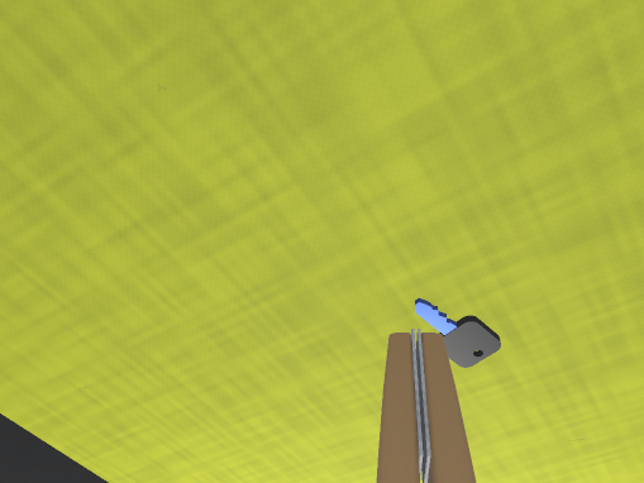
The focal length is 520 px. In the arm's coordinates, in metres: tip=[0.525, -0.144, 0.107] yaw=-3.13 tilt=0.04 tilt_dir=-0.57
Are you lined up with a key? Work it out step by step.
Key: at (461, 335)
Going straight down, the gripper lands at: (411, 232)
Error right in the picture ≈ 0.021 m
Error up in the picture ≈ -0.046 m
Picture right, in the arm's axes = (cos(yaw), sin(yaw)) = (cos(-3.13), sin(-3.13)) = (-1.000, -0.012)
Picture up, in the arm's axes = (-sin(yaw), cos(yaw)) = (0.012, -1.000)
Move = error right × picture right + error up × picture up = 0.021 × (-1.000, -0.012) + (-0.046) × (0.012, -1.000) = (-0.022, 0.046) m
Goal = tip + move = (0.525, -0.144) + (-0.022, 0.046) = (0.503, -0.098) m
Length of the move = √((-0.022)² + 0.046²) = 0.051 m
Lined up (within 0.02 m)? 0.051 ≥ 0.02, so no
